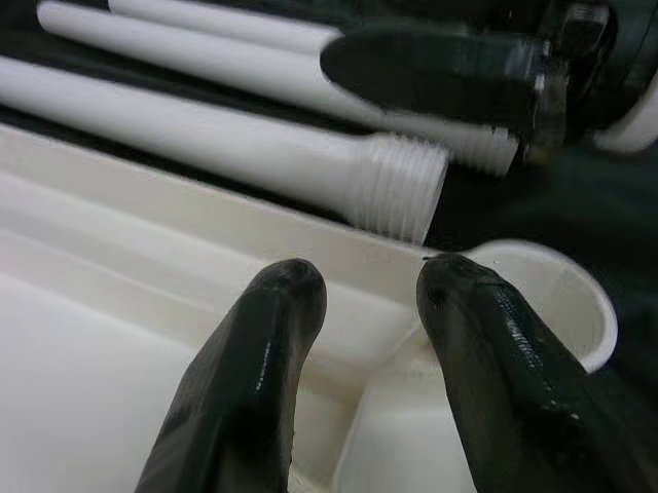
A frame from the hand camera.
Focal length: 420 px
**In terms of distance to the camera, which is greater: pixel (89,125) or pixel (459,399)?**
Pixel (89,125) lies farther out.

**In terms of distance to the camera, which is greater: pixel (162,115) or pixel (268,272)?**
Pixel (162,115) lies farther out.

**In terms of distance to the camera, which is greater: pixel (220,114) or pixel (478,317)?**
Pixel (220,114) lies farther out.

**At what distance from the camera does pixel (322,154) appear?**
21 centimeters, roughly.

